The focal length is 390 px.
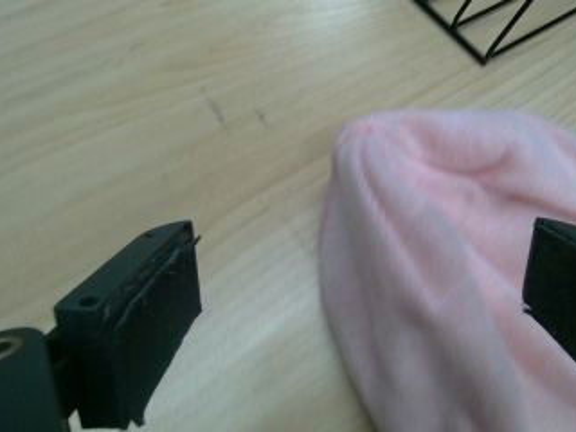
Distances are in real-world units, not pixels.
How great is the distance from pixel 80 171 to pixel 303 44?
6.09 inches

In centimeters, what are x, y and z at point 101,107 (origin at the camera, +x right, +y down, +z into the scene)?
(-11.0, -6.5, 24.1)

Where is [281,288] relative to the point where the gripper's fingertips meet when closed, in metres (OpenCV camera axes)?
(-0.022, 0.028, 0.078)

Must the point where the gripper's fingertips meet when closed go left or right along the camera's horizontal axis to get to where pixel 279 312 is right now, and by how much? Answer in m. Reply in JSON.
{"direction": "left", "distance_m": 0.023}

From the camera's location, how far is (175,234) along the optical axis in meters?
0.09

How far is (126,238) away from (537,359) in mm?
207

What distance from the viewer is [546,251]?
83 millimetres

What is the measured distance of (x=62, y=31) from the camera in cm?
26.8

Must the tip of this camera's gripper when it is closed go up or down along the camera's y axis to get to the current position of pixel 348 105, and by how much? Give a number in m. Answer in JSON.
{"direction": "up", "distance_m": 0.074}

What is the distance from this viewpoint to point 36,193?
22.0 cm

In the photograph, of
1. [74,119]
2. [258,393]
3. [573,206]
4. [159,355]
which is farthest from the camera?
[74,119]

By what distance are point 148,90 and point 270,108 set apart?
0.08 m

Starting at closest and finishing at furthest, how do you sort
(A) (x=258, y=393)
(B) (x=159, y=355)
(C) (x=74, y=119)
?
1. (B) (x=159, y=355)
2. (A) (x=258, y=393)
3. (C) (x=74, y=119)

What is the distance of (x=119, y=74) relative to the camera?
0.823 feet

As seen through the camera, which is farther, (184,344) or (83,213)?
(83,213)

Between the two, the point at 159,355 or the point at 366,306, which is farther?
the point at 366,306

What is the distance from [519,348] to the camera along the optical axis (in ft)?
0.56

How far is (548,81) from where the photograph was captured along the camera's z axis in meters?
0.23

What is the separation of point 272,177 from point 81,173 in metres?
0.10

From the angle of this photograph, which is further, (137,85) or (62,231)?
(137,85)

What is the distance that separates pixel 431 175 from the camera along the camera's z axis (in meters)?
0.21

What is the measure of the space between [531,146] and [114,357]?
234 millimetres

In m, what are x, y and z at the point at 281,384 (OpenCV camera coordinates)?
(-0.002, 0.075, 0.174)

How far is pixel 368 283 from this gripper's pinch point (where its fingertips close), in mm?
83

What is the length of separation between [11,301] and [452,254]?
216 millimetres

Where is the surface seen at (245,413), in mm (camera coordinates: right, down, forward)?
(-18, 85, 170)

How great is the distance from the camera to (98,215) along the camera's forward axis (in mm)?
212
